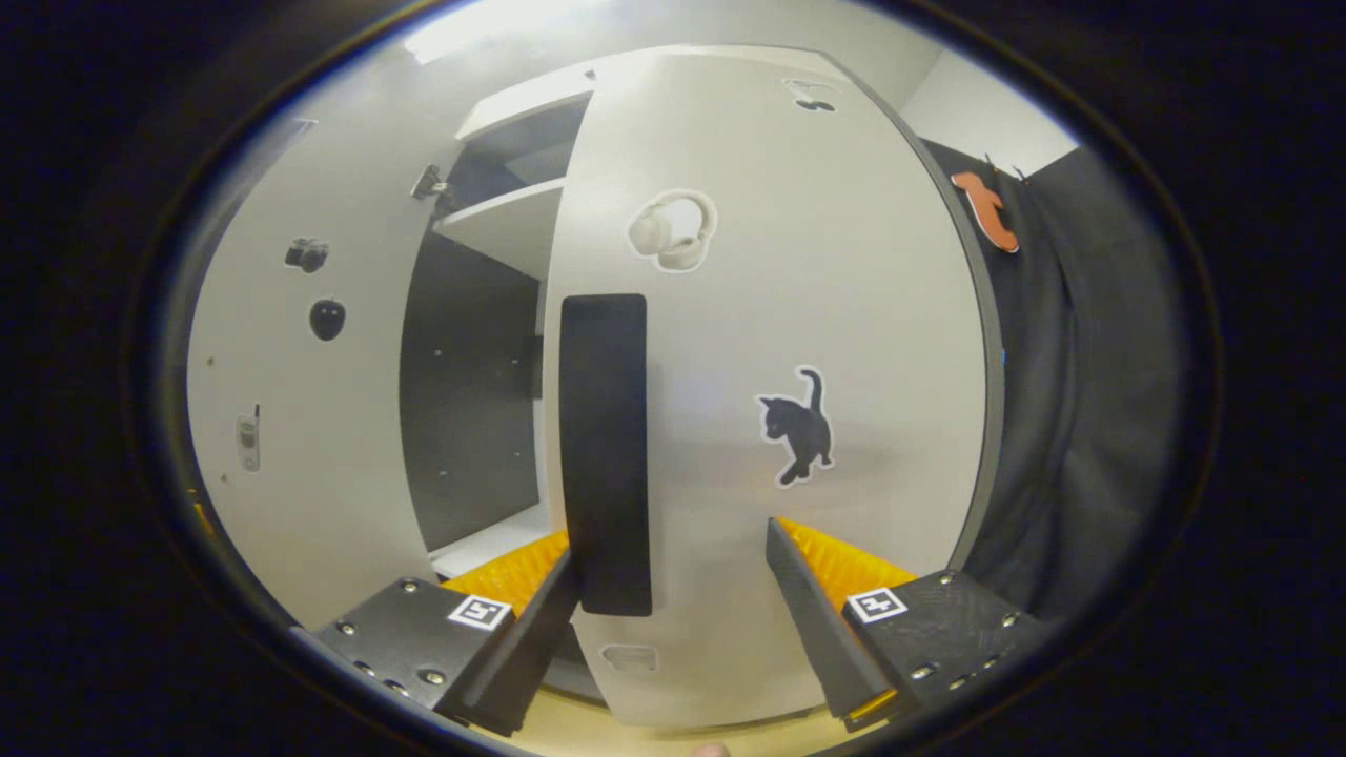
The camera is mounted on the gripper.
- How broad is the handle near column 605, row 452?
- 3.2 centimetres
